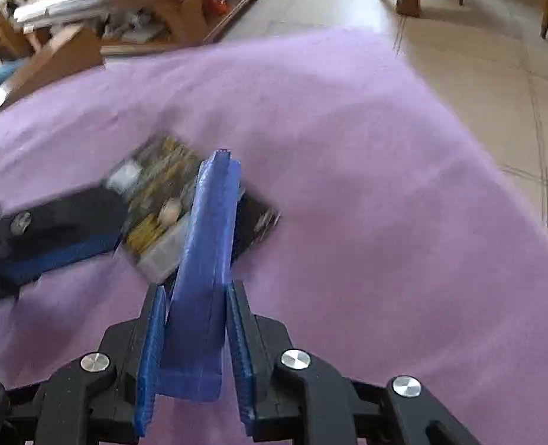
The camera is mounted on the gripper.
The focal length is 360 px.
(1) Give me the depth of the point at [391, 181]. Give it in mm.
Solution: 151 millimetres.
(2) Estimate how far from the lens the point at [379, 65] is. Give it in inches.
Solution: 7.8 inches.
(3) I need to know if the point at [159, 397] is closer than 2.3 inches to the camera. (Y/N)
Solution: N.
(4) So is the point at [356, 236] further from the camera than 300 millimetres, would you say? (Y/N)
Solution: N.
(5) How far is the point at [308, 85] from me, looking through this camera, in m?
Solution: 0.192 metres.
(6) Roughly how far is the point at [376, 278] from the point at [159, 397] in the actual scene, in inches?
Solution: 3.6 inches.
